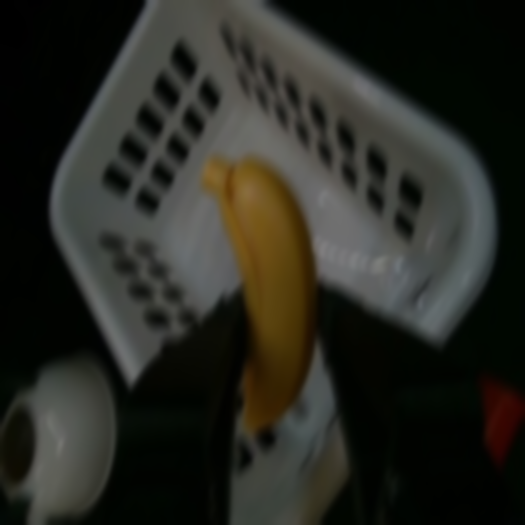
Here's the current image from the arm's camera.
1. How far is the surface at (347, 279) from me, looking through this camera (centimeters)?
28.7
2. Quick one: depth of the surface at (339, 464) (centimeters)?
16.1
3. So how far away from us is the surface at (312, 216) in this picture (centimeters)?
31.1
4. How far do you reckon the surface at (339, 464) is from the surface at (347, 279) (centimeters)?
14.7
